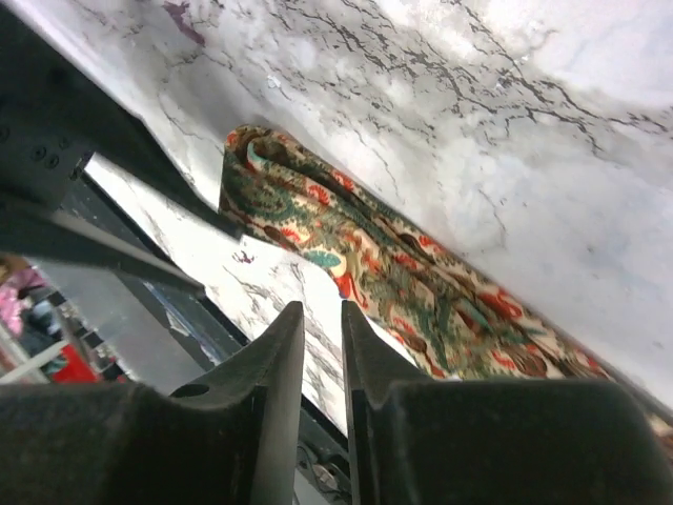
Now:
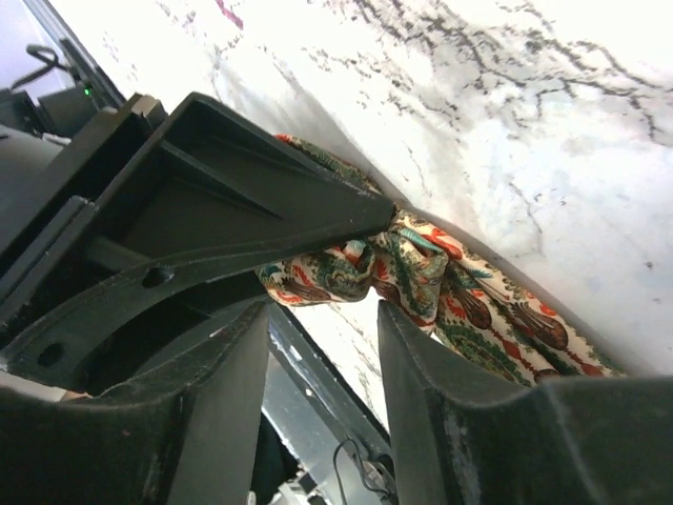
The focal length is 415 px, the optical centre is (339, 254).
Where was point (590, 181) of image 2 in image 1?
[547, 187]
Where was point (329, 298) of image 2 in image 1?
moved
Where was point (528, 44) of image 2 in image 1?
[500, 80]
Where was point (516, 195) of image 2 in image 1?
[485, 200]
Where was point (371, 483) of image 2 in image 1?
[323, 485]
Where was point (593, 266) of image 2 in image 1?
[547, 254]
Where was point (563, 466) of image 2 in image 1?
on the gripper
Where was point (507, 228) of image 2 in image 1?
[475, 228]
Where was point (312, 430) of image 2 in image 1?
hidden
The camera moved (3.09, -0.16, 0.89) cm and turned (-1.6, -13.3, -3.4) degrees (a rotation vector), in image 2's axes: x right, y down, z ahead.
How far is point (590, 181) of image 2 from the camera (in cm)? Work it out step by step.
In image 1: (547, 187)
Lens distortion: small
Corrected for the turn = (547, 187) rotated by (1.6, 13.3, 3.4) degrees = (693, 181)
Shift in x = 693 − 590 = 103 px
Pixels from centre = 693 − 339 = 354 px
Depth = (focal length × move right − pixels from centre × move ahead) / shift = (415 × 3.09 − 354 × 0.89) / 103 = (1282.35 − 315.06) / 103 = 967.29 / 103 = 9.4 cm
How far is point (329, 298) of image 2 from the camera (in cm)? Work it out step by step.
In image 1: it moved, so can't triangulate
Depth ≈ 15.2 cm
